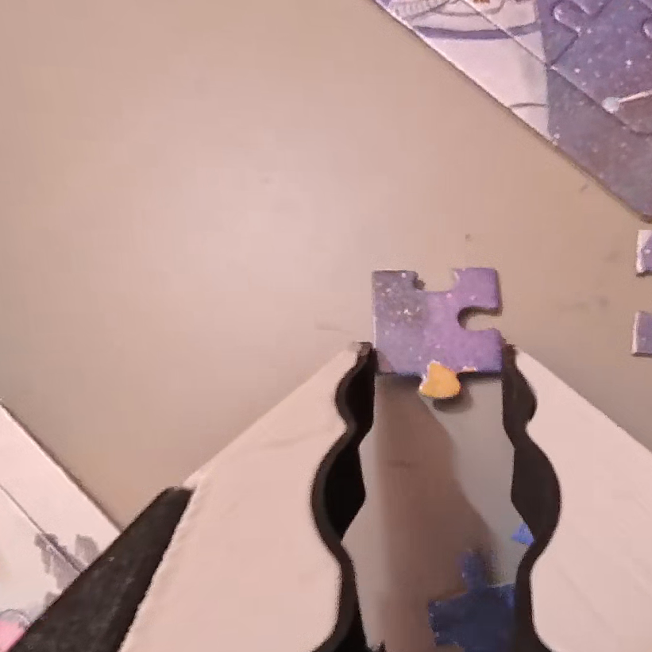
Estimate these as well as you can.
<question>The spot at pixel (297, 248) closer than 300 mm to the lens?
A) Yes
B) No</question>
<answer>A</answer>
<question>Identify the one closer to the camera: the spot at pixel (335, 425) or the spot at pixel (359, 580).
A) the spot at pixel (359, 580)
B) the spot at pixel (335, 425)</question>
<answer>B</answer>
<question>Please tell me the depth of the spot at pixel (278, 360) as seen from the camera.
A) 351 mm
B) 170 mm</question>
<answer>B</answer>
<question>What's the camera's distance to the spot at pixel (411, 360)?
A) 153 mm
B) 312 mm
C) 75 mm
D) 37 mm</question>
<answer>A</answer>
